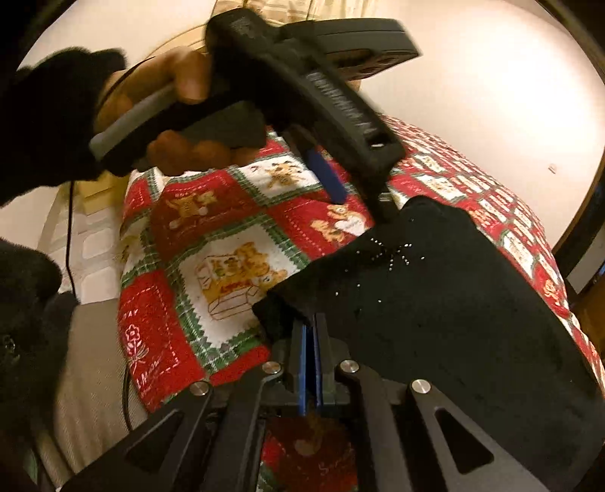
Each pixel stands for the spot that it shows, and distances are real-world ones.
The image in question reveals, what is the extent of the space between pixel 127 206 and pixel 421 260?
0.884 ft

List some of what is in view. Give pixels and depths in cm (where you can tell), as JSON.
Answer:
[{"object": "cable", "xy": [125, 386]}, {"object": "pants", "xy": [446, 314], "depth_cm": 12.1}]

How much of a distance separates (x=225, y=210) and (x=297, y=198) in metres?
0.068

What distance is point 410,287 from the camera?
0.439 ft

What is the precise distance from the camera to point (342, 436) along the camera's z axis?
0.091 m

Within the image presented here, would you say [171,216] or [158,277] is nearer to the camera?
[158,277]

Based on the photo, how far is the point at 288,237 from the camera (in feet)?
0.585

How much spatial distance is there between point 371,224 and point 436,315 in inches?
4.19

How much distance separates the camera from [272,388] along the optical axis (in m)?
0.072

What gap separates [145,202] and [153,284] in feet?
0.353

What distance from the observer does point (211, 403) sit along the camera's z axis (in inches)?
2.39

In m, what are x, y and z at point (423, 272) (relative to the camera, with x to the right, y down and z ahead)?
(0.078, 0.008, 0.139)

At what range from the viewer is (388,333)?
0.118 m

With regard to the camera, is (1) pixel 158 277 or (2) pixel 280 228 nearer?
(1) pixel 158 277

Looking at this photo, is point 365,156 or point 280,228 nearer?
point 365,156

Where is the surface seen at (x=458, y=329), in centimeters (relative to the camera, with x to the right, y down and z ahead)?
(9.4, 4.2, 11.5)

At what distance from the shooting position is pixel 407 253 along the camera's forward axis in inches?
5.83

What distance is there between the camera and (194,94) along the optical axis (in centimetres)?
7.9
